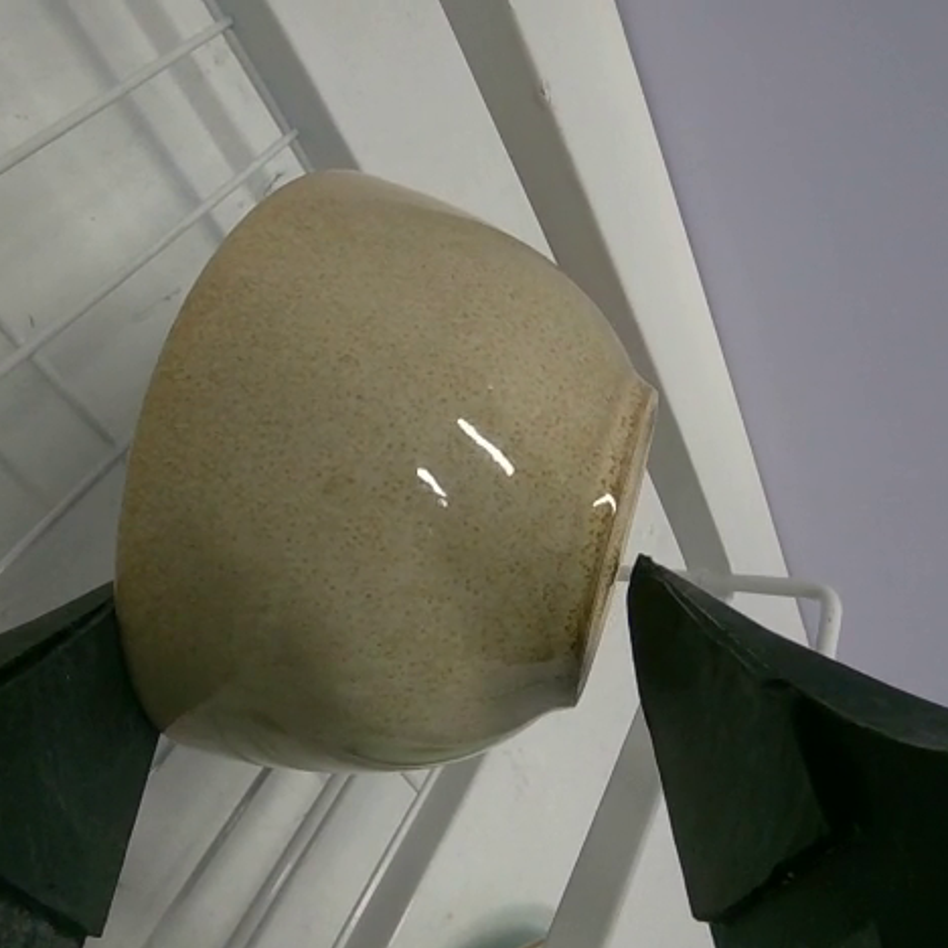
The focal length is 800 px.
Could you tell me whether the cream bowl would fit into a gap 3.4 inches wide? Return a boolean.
True

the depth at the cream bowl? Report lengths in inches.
Approximately 4.0 inches

